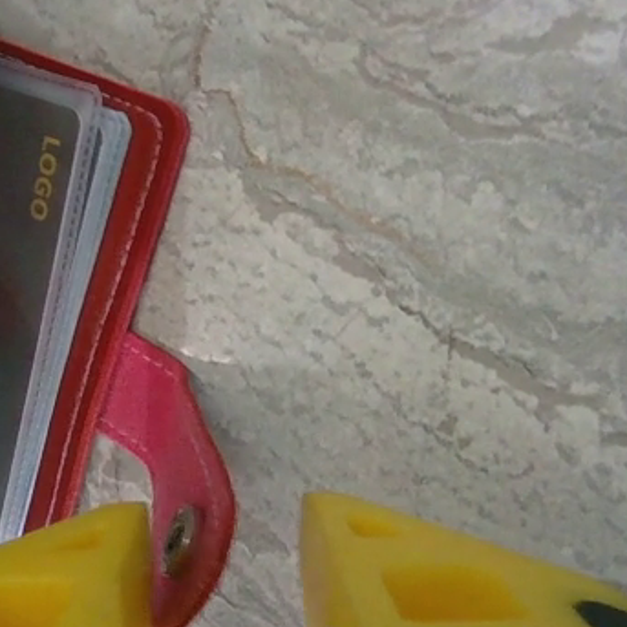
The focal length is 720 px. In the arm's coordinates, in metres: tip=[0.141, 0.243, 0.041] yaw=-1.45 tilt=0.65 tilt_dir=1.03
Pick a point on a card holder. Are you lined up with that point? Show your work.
Card holder: at (125, 392)
Spot straight below the gripper: (312, 464)
Error right in the image ≈ -0.035 m
Error up in the image ≈ 0.008 m
Image right, in the arm's axes = (cos(yaw), sin(yaw)) = (cos(-1.45), sin(-1.45)) = (0.121, -0.993)
Image up, in the arm's axes = (-sin(yaw), cos(yaw)) = (0.993, 0.121)
Move = error right × image right + error up × image up = -0.035 × (0.121, -0.993) + 0.008 × (0.993, 0.121) = (0.004, 0.036) m
Target = tip + move = (0.141, 0.243) + (0.004, 0.036) = (0.145, 0.279) m
Length of the move = √(0.004² + 0.036²) = 0.036 m
Lined up (within 0.02 m)? 0.036 ≥ 0.02, so no
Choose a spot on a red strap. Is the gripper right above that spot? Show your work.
Red strap: at (152, 415)
Spot straight below the gripper: (312, 464)
Error right in the image ≈ -0.029 m
Error up in the image ≈ 0.005 m
Image right, in the arm's axes = (cos(yaw), sin(yaw)) = (cos(-1.45), sin(-1.45)) = (0.121, -0.993)
Image up, in the arm's axes = (-sin(yaw), cos(yaw)) = (0.993, 0.121)
Move = error right × image right + error up × image up = -0.029 × (0.121, -0.993) + 0.005 × (0.993, 0.121) = (0.001, 0.029) m
Target = tip + move = (0.141, 0.243) + (0.001, 0.029) = (0.142, 0.272) m
Length of the move = √(0.001² + 0.029²) = 0.029 m
Lined up (within 0.02 m)? 0.029 ≥ 0.02, so no
